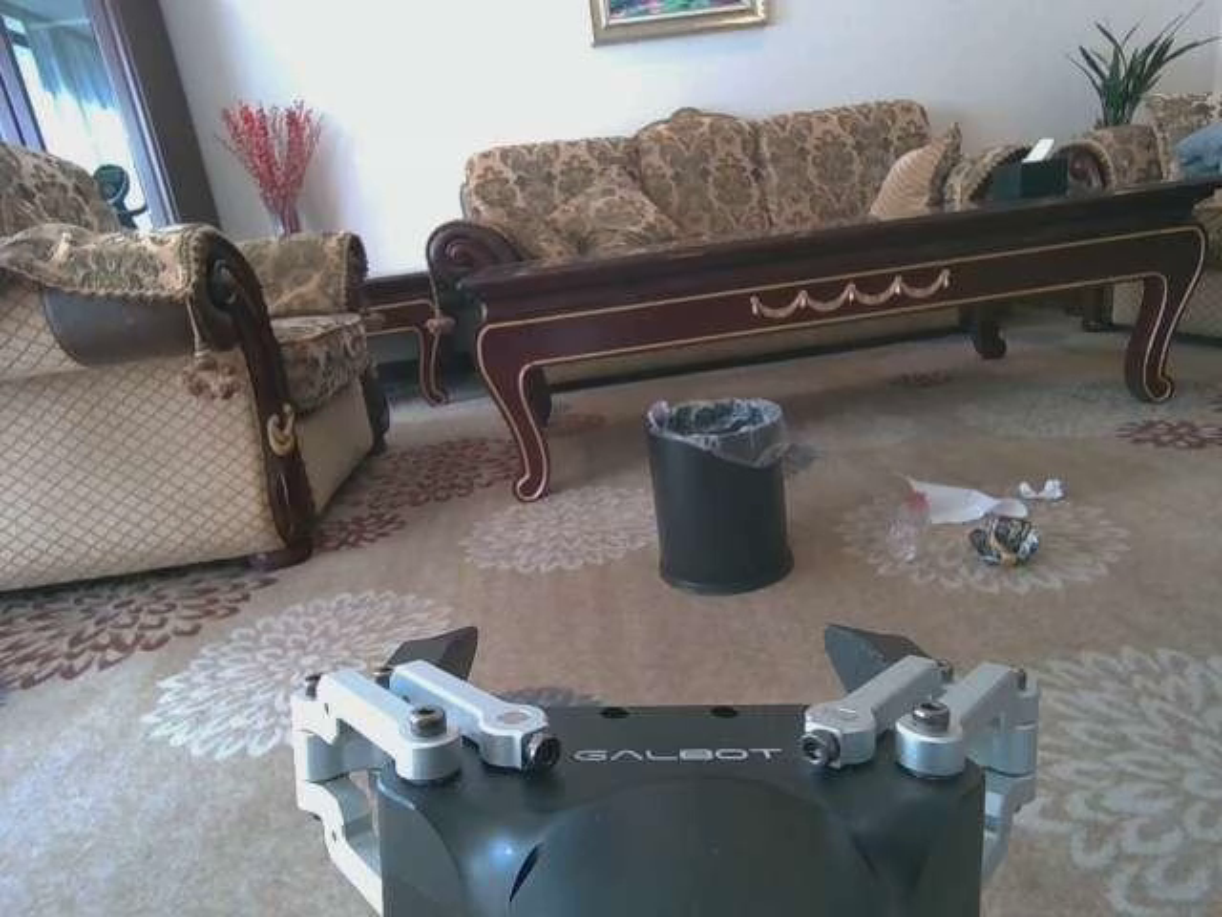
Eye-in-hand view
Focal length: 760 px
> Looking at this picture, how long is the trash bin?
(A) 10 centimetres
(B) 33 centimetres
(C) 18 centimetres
(B)
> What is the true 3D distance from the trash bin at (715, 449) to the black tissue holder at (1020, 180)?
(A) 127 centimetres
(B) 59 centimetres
(A)
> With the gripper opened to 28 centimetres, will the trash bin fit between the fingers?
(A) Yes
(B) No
(A)
